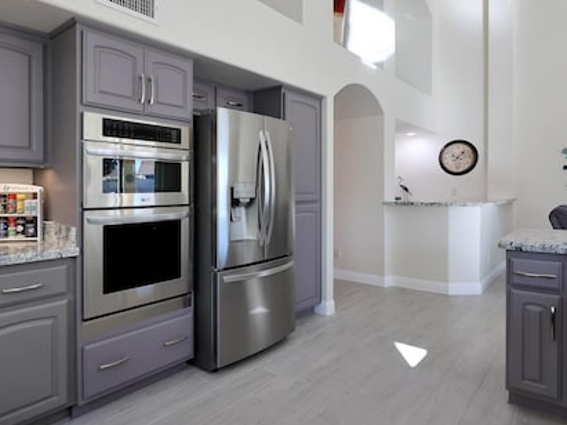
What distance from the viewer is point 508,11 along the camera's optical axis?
6.18 meters

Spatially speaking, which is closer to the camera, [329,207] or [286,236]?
[286,236]

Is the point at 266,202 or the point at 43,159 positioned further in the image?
the point at 266,202

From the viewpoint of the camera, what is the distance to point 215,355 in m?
2.67

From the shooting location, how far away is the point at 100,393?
7.15ft

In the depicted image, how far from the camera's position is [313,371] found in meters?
2.81

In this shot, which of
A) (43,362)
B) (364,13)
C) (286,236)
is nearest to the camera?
(43,362)

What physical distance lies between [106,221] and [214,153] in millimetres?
799

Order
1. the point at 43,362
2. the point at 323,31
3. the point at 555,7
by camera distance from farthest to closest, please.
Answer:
the point at 555,7, the point at 323,31, the point at 43,362

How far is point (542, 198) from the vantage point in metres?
6.30

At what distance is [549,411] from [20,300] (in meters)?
2.73

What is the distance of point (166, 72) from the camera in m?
2.41

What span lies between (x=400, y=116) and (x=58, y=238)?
4.40 meters

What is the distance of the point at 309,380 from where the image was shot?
2.69m

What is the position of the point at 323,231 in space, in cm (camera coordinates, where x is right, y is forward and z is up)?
(36, 398, -17)

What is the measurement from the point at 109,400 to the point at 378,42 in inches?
186

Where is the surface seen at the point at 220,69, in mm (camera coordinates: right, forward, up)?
(-473, 2916, 1055)

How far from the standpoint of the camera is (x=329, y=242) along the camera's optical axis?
4002 millimetres

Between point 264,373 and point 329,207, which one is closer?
point 264,373

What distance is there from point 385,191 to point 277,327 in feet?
8.37

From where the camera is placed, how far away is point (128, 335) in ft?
7.56

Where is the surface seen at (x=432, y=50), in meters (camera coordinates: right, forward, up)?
(2.25, 6.34, 2.49)

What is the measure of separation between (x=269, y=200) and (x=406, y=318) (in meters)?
1.92
